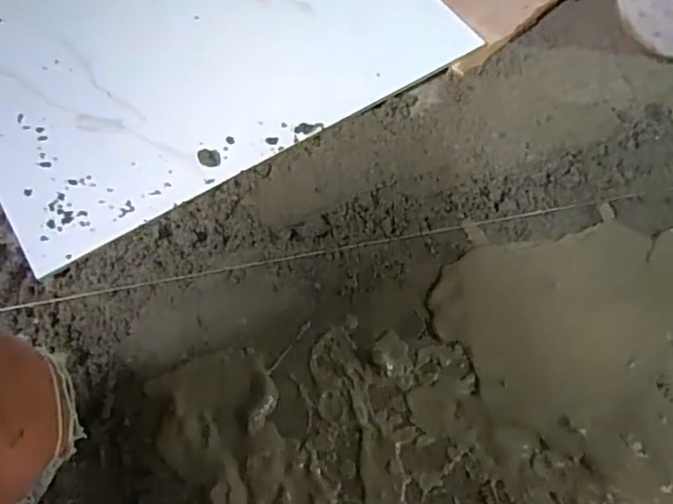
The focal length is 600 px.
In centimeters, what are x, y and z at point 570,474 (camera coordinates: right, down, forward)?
(20.1, 19.2, 53.5)

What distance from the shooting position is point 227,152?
2.231 ft

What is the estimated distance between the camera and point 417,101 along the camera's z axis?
742 millimetres

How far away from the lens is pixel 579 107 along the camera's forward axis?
2.409 ft

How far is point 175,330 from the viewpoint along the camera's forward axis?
0.59 metres

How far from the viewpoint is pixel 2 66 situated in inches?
28.45

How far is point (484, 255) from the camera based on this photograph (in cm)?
62.7

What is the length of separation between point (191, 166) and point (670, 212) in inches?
20.35

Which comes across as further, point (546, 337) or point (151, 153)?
point (151, 153)

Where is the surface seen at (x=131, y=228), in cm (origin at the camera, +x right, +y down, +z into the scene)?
(-22.2, -2.5, 63.6)

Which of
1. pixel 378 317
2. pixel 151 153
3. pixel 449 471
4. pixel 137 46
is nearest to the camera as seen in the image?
pixel 449 471

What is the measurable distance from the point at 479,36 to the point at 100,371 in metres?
0.60

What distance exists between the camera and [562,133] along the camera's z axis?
715 millimetres

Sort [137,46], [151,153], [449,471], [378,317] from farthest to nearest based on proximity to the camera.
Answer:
[137,46] > [151,153] > [378,317] > [449,471]

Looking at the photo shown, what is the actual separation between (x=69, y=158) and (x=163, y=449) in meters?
0.34

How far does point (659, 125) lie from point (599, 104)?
7.0 centimetres

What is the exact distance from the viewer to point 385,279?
0.62 meters

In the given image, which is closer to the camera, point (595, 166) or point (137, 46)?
point (595, 166)

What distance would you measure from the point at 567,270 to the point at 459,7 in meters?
0.39

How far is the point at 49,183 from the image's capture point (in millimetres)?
651

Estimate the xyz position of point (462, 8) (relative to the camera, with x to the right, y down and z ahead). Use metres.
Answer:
(0.164, -0.322, 0.799)

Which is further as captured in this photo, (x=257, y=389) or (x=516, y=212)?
(x=516, y=212)

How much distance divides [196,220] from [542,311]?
36.3 cm
